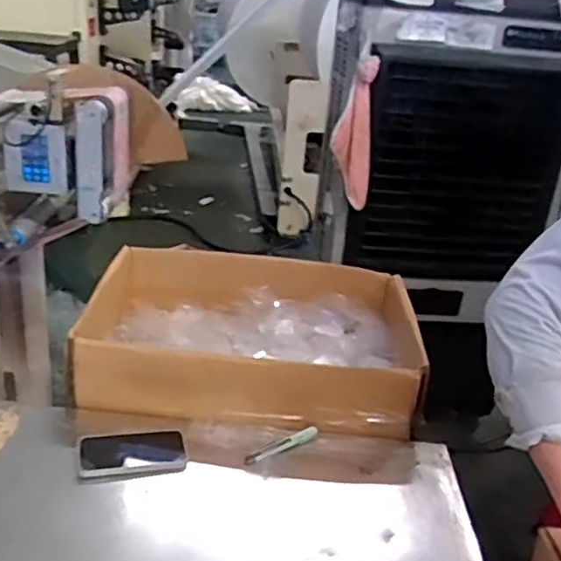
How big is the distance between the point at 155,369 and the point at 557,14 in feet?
4.99

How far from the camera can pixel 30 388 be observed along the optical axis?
1889 millimetres

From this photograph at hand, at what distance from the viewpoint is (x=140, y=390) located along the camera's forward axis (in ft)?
3.38

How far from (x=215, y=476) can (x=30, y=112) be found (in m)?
0.81

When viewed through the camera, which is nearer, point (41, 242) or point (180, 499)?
point (180, 499)

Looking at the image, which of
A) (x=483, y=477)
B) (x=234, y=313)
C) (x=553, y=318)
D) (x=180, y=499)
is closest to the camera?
(x=553, y=318)

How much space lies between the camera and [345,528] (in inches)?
34.88

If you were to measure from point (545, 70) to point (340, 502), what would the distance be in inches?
57.64

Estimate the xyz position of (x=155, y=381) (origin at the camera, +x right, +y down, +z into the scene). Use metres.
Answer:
(-0.197, 0.159, 1.031)

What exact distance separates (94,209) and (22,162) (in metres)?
0.18

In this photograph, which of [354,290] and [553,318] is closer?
[553,318]

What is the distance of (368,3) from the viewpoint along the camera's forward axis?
1769mm

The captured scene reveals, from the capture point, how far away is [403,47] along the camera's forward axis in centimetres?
181.6

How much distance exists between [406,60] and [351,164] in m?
0.32

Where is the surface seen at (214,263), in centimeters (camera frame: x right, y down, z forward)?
(-13.9, -3.6, 136.9)

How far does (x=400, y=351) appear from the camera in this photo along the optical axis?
1326 millimetres

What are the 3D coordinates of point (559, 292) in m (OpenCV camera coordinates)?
(0.307, 0.013, 0.719)

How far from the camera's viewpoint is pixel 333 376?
40.17 inches

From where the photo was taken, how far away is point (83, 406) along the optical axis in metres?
1.02

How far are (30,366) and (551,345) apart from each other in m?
1.54

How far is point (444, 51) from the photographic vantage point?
1.83 meters

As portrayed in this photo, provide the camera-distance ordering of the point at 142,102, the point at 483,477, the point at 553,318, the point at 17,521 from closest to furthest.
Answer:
1. the point at 553,318
2. the point at 17,521
3. the point at 142,102
4. the point at 483,477

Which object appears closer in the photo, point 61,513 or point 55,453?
point 61,513
